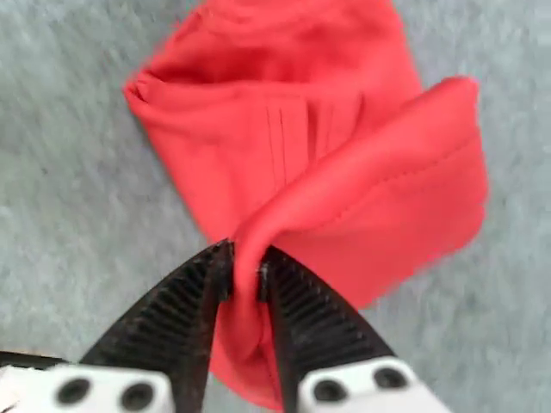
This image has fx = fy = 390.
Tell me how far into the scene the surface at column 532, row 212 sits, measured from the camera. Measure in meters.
0.222 m
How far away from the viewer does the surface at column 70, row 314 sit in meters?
0.242 m
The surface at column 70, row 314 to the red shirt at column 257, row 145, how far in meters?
0.162 m
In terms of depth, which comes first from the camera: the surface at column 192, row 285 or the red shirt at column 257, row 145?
the surface at column 192, row 285
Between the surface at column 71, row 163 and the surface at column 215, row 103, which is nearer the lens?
the surface at column 215, row 103
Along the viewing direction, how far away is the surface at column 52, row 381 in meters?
0.073 m
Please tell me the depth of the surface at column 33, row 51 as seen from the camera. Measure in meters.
0.183 m
